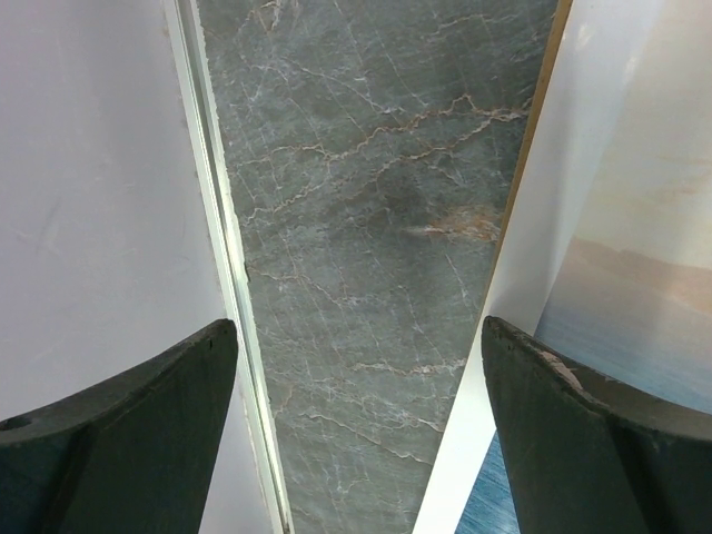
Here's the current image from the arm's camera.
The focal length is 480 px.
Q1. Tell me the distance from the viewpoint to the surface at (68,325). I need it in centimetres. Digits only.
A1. 24.2

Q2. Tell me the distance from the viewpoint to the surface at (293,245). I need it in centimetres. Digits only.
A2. 19.2

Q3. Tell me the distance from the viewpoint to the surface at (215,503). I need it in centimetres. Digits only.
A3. 33.4

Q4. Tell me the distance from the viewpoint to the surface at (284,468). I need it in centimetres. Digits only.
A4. 26.2

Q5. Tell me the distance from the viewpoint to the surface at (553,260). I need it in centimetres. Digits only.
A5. 13.2

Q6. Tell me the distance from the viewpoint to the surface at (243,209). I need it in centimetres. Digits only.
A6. 20.1

